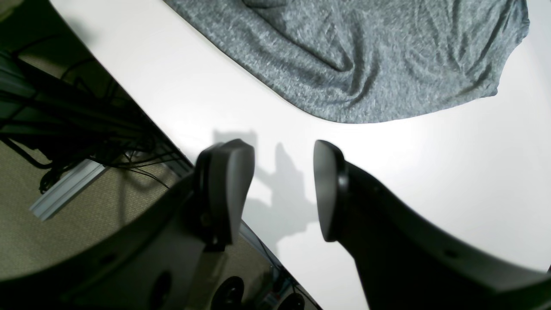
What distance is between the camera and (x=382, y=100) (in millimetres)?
266

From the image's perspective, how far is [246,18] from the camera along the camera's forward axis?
0.225m

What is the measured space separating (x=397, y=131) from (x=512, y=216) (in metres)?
0.275

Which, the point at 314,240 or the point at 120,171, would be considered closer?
the point at 314,240

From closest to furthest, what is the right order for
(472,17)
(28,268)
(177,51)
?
(177,51) → (472,17) → (28,268)

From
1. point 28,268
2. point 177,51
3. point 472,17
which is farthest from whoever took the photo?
point 28,268

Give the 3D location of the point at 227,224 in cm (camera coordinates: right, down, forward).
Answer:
(-1.7, 2.5, 8.4)

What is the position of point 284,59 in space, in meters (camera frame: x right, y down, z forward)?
(0.008, -0.095, 0.235)

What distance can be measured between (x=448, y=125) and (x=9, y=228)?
1.355 meters

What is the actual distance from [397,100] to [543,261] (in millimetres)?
414

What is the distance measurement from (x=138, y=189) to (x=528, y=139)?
1165mm

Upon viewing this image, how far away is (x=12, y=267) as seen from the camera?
859mm

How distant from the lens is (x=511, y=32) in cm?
33.2

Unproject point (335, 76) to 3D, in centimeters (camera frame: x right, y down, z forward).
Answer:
(6.1, -8.1, 24.3)

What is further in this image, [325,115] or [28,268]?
[28,268]

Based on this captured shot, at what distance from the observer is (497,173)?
0.352m

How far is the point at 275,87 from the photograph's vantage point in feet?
0.773

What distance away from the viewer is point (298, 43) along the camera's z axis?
23.7cm

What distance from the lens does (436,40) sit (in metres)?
0.289

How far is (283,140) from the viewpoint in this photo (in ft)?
0.795

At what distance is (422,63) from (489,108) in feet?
0.477

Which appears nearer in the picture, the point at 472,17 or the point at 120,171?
the point at 472,17

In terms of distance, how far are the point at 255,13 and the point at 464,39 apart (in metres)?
0.273
